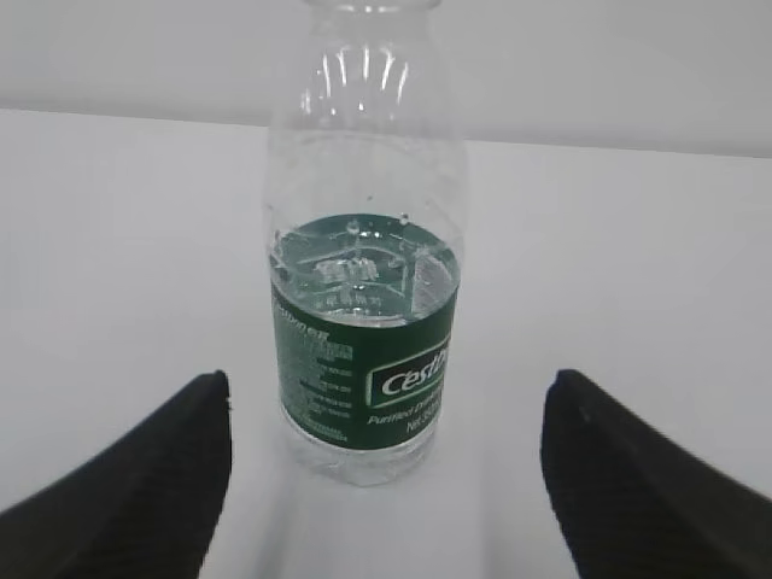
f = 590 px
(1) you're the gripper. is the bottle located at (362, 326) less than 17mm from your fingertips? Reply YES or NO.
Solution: NO
